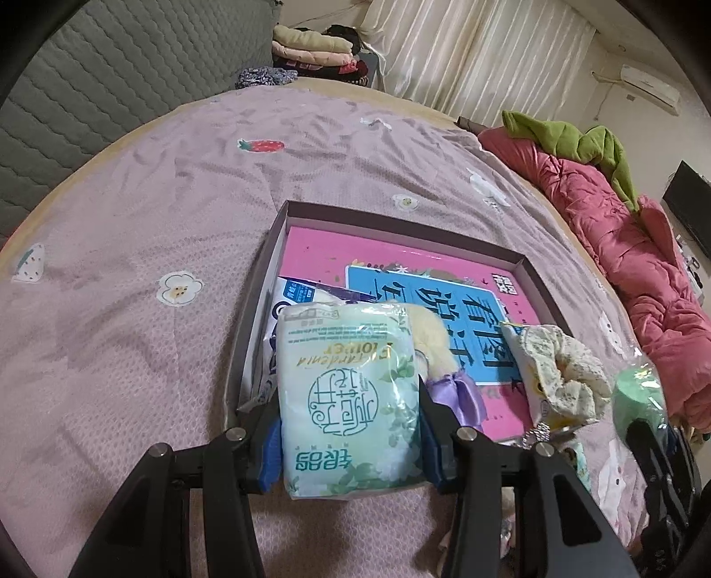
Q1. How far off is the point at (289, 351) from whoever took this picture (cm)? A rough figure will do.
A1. It's roughly 10 centimeters from the lens.

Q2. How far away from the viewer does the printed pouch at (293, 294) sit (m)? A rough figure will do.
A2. It's about 0.19 meters away.

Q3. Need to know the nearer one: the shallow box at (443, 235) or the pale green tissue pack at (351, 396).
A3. The pale green tissue pack is closer.

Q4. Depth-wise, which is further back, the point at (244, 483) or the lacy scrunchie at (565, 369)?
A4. Farther: the lacy scrunchie at (565, 369)

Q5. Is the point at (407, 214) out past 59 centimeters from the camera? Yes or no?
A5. no

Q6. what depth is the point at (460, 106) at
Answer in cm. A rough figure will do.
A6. Close to 197 centimeters.

